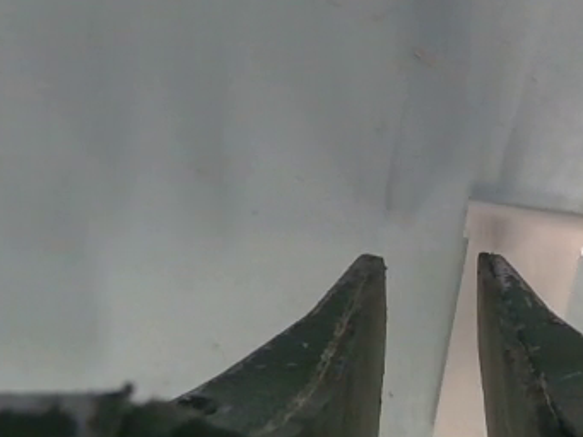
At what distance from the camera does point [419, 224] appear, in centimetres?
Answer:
Approximately 15.7 cm.
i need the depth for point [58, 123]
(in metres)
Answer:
Approximately 0.165 m.
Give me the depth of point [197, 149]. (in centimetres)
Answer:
Approximately 16.1 cm.
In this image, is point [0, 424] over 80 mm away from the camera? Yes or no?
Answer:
No.
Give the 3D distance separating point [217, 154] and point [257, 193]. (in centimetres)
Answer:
Approximately 1.2 cm.
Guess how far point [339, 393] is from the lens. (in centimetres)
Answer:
Approximately 8.3 cm.
